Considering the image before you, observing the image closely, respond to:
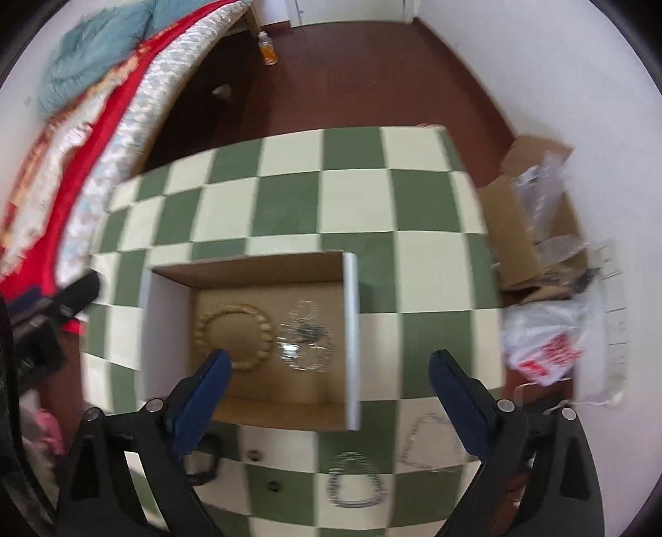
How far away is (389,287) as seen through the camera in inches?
9.30

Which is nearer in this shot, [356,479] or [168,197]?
[356,479]

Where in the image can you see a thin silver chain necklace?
[430, 446]

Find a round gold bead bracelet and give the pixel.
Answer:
[234,331]

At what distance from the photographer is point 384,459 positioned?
0.197 meters

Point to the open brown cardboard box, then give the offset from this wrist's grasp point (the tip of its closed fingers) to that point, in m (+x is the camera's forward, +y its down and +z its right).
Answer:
[265, 401], offset (0.092, 0.080, -0.063)

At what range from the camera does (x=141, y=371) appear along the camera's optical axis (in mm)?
165

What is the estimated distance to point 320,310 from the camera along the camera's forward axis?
236 millimetres

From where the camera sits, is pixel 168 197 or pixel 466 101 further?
pixel 466 101

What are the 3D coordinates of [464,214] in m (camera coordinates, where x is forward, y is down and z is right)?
(0.246, -0.073, 0.148)

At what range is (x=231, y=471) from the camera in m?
0.204

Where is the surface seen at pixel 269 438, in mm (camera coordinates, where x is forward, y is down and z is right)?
(212, 155, -58)

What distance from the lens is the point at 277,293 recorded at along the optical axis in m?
0.243

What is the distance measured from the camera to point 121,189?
1.051 feet

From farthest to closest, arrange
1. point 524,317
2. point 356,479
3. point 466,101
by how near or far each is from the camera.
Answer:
point 466,101
point 524,317
point 356,479

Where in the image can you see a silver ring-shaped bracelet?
[354,481]

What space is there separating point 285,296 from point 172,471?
205 millimetres

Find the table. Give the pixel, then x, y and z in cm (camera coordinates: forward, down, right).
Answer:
[290,198], at (27.0, -9.1, -4.3)

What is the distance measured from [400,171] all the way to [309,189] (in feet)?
0.350

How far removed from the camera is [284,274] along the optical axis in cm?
21.7

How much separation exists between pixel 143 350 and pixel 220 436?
0.403 feet

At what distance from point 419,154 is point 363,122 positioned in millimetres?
743
